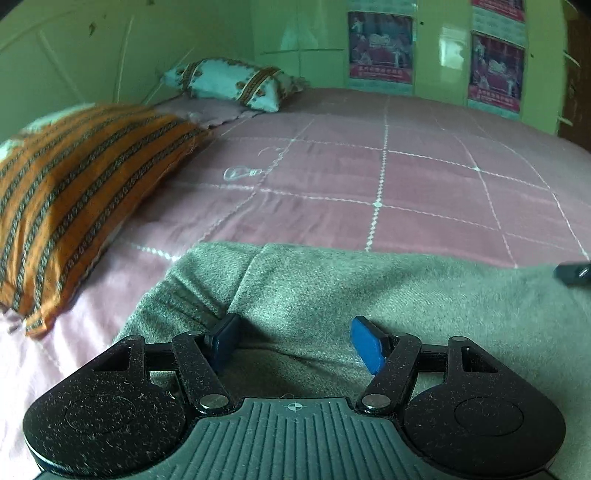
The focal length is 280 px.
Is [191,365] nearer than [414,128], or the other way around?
[191,365]

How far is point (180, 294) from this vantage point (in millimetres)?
135

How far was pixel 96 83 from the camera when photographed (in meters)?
0.54

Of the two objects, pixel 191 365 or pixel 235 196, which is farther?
pixel 235 196

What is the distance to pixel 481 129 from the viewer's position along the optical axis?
0.56 meters

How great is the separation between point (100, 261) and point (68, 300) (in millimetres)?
57

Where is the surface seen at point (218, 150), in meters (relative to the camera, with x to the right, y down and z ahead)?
(-0.128, -0.172, 0.431)

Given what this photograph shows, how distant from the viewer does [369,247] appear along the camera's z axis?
23.3 cm

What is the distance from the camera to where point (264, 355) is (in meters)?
0.13

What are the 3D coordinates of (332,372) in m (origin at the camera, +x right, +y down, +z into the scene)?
(0.019, 0.061, 0.131)

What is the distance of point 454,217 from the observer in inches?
10.22

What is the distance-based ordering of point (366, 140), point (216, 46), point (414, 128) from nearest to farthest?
point (366, 140) → point (414, 128) → point (216, 46)

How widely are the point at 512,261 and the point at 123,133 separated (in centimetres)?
46.6

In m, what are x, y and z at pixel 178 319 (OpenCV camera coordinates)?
(-0.055, 0.032, 0.123)

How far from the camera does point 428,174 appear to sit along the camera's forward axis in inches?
13.07

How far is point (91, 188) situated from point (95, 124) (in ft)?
0.37

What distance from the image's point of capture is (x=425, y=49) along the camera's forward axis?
1170 millimetres

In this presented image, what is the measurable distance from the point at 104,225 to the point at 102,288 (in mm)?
75

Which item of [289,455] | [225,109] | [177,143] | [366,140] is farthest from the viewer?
[225,109]

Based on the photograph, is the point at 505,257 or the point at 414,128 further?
the point at 414,128

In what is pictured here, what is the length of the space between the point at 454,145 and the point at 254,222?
1.330ft

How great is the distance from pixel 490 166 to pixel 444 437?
1.514 ft

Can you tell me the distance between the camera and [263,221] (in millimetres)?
270
